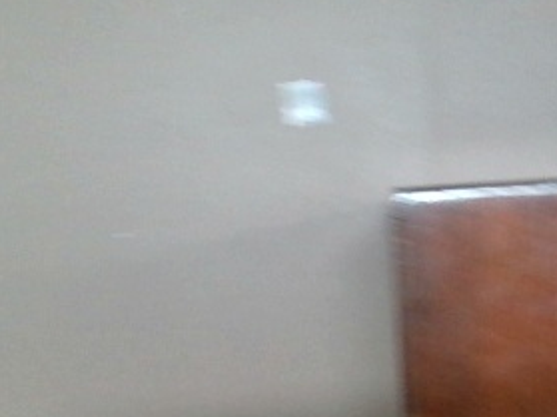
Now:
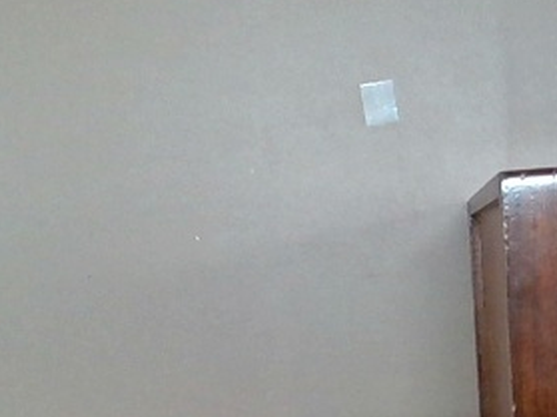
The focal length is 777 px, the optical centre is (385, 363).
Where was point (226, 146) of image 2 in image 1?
[150, 144]
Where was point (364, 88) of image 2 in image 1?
[287, 88]
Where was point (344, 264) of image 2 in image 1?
[268, 262]
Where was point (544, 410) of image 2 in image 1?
out of view
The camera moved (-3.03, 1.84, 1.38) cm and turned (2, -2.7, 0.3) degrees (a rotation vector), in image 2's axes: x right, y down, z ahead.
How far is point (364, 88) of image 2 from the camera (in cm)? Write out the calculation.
In image 1: (287, 88)
Lens distortion: small
With the camera's turn undone = (287, 88) rotated by (-2, 2.7, -0.3) degrees = (324, 120)
Disparity in x = 324 - 364 = -40 px
Pixels from centre = 324 - 385 = -61 px
Depth = (focal length × move right - pixels from centre × move ahead) / disparity = (777 × (-3.03) - (-61) × 1.38) / (-40) = (-2354.31 - (-84.18)) / (-40) = -2270.13 / (-40) = 56.8 cm
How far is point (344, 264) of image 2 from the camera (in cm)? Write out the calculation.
In image 1: (268, 262)
Lens distortion: small
With the camera's turn undone = (268, 262) rotated by (-2, 2.7, -0.3) degrees = (305, 291)
Disparity in x = 305 - 344 = -39 px
Pixels from centre = 305 - 385 = -80 px
Depth = (focal length × move right - pixels from centre × move ahead) / disparity = (777 × (-3.03) - (-80) × 1.38) / (-39) = (-2354.31 - (-110.4)) / (-39) = -2243.91 / (-39) = 57.5 cm
